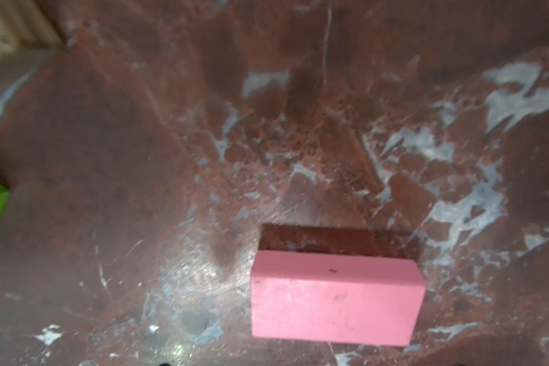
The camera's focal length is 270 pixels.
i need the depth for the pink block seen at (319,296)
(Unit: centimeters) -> 10 centimeters
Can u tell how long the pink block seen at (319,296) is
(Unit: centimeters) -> 6 centimeters
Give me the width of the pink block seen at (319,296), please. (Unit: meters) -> 0.03 meters
